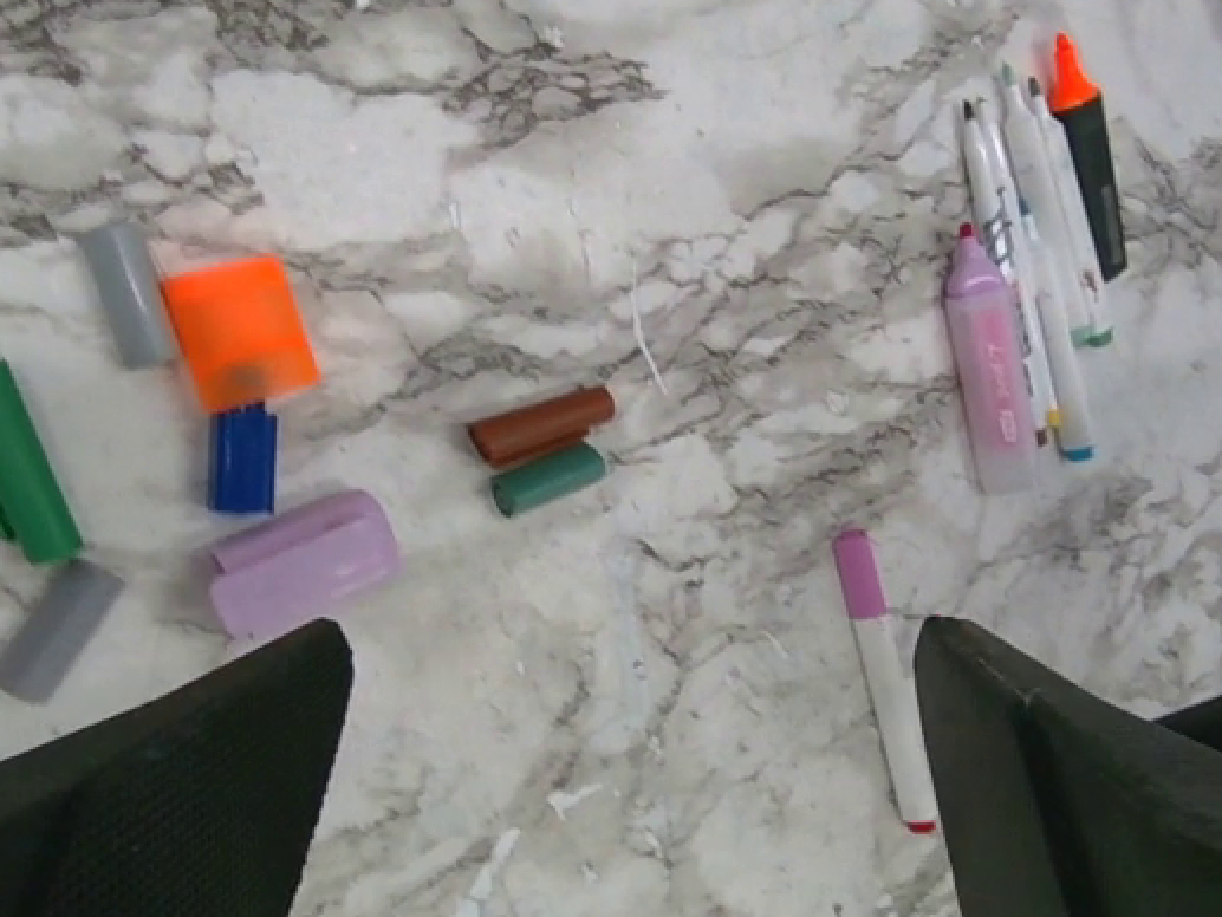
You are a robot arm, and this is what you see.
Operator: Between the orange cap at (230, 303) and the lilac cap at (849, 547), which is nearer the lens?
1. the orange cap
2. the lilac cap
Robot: 1
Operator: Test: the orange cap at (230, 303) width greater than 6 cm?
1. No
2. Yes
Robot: 1
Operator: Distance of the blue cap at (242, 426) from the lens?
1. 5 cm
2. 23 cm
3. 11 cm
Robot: 2
